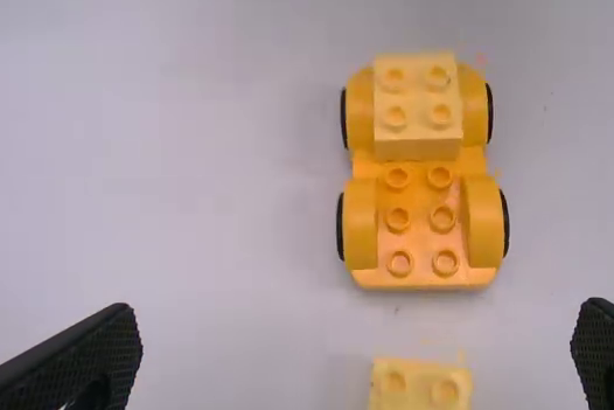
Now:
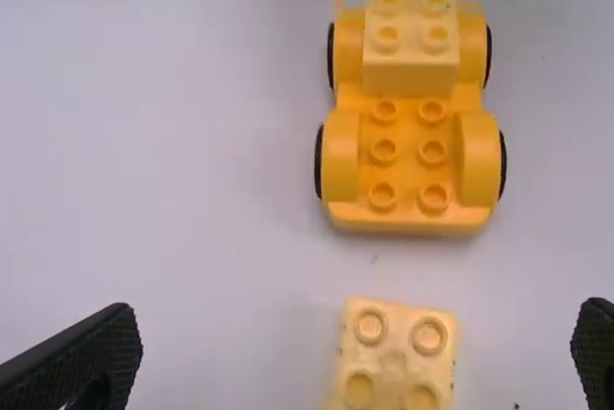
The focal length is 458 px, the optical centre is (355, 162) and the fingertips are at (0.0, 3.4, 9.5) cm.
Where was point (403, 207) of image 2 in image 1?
[419, 271]
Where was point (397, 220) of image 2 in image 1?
[414, 283]
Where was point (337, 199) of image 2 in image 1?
[359, 267]
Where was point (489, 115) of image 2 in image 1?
[492, 180]
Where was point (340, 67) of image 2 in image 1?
[353, 134]
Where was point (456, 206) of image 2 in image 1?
[466, 267]
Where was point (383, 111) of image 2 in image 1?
[395, 178]
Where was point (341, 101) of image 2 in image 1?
[356, 168]
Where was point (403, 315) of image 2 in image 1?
[424, 376]
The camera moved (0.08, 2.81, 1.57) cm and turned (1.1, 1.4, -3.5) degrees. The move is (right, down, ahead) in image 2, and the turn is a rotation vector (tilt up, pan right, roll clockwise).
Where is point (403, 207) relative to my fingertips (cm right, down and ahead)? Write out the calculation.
Match in image 1: (419, 271)
Lens distortion: small
With the camera's turn undone = (419, 271) rotated by (-1.1, -1.4, 3.5) degrees = (401, 283)
Shift in y = 283 - 207 = 76 px
Pixels from centre = 283 - 162 = 121 px
Depth = (focal length × move down - pixels from centre × move ahead) / shift = (458 × 2.81 - 121 × 1.57) / 76 = (1286.98 - 189.97) / 76 = 1097.01 / 76 = 14.4 cm
Right of the camera = (x - centre x) × depth / focal length = (403 - 355) × 14.4 / 458 = 1.5 cm
Down from the camera = (y - centre y) × depth / focal length = (207 - 162) × 14.4 / 458 = 1.4 cm
From the fingertips = (right, down, depth) - fingertips = (1.5, 1.4, 14.4) - (0.0, 3.4, 9.5) = (1.5, -2.0, 4.9) cm
Between the fingers? no
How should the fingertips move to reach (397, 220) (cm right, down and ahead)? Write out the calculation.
Match in image 1: (414, 283)
Lens distortion: small
With the camera's turn undone = (414, 283) rotated by (-1.1, -1.4, 3.5) degrees = (395, 295)
Shift in y = 295 - 220 = 75 px
Pixels from centre = 295 - 162 = 133 px
Depth = (focal length × move down - pixels from centre × move ahead) / shift = (458 × 2.81 - 133 × 1.57) / 75 = (1286.98 - 208.81) / 75 = 1078.17 / 75 = 14.4 cm
Right of the camera = (x - centre x) × depth / focal length = (397 - 355) × 14.4 / 458 = 1.3 cm
Down from the camera = (y - centre y) × depth / focal length = (220 - 162) × 14.4 / 458 = 1.8 cm
From the fingertips = (right, down, depth) - fingertips = (1.3, 1.8, 14.4) - (0.0, 3.4, 9.5) = (1.3, -1.6, 4.9) cm
Between the fingers? no
